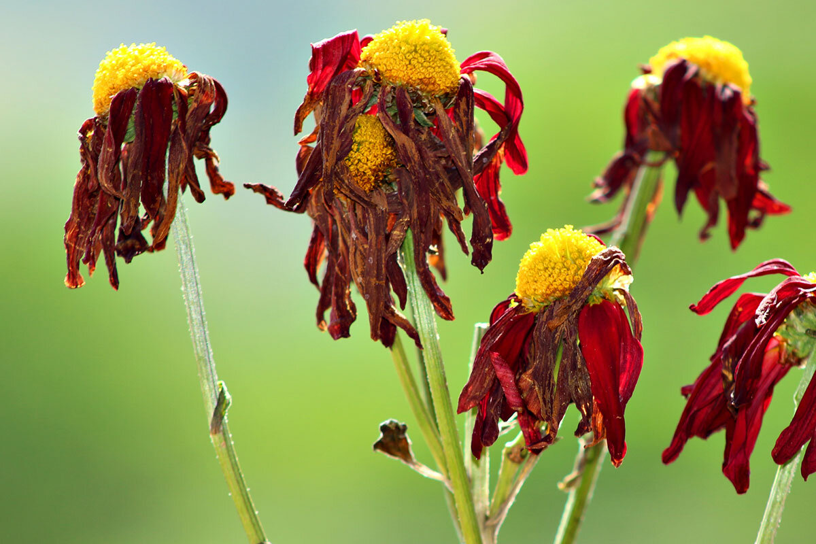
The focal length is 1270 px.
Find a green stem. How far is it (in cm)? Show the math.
Location: (421, 419)
Edge pixels: (394, 338), (461, 540)
Size in the image = √((461 - 394)² + (540 - 338)²) = 213 px
True size ≈ 4.0 cm
Depth = focal length · true size / size in the image = 1270 · 4.0 / 213 = 23.8 cm
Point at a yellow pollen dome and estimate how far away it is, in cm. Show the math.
Location: (708, 61)
Edge pixels: (660, 48), (750, 74)
Size in the image = √((750 - 660)² + (74 - 48)²) = 94 px
True size ≈ 2.2 cm
Depth = focal length · true size / size in the image = 1270 · 2.2 / 94 = 29.7 cm
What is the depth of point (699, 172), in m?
0.293
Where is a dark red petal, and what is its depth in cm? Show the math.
Location: (605, 368)
Edge pixels: (596, 305), (619, 465)
Size in the image = √((619 - 596)² + (465 - 305)²) = 162 px
True size ≈ 2.8 cm
Depth = focal length · true size / size in the image = 1270 · 2.8 / 162 = 22.0 cm
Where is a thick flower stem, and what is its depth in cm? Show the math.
Location: (639, 208)
Edge pixels: (625, 261), (657, 151)
Size in the image = √((657 - 625)² + (261 - 151)²) = 115 px
True size ≈ 2.6 cm
Depth = focal length · true size / size in the image = 1270 · 2.6 / 115 = 28.7 cm
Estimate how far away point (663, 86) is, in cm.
29.3
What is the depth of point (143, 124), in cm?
22.1
